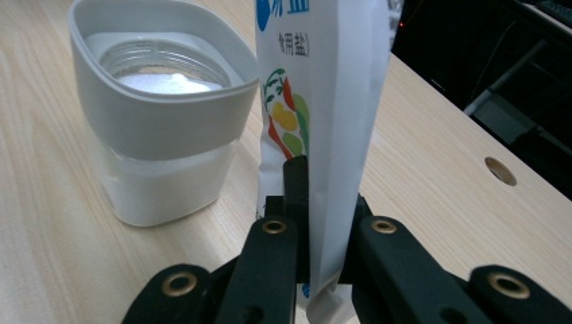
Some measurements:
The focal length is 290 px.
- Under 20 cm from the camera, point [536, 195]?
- No.
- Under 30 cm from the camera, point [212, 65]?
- Yes.
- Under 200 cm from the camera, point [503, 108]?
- Yes.
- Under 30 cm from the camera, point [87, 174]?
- Yes.
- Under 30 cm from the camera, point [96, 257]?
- Yes.
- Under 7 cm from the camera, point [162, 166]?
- No.
